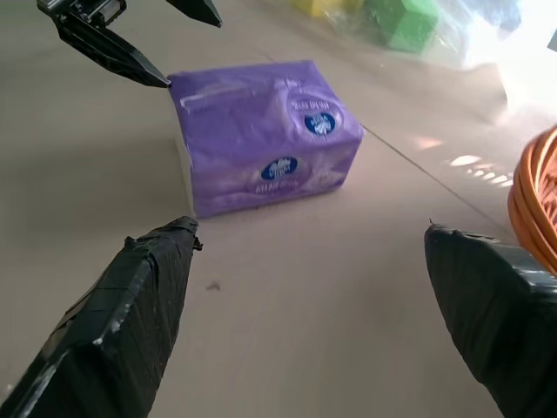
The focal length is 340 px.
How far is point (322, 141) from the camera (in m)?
0.23
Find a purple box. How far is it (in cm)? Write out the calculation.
Location: (270, 134)
Edge pixels: (180, 147), (350, 113)
Size in pixels = √((350 - 180)² + (147 - 113)²) = 173 px
Real size ≈ 12.2 cm
Depth = focal length × real size / size in pixels = 340 × 12.2 / 173 = 24.0 cm
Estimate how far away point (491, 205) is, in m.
0.28
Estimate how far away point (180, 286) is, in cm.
8.9
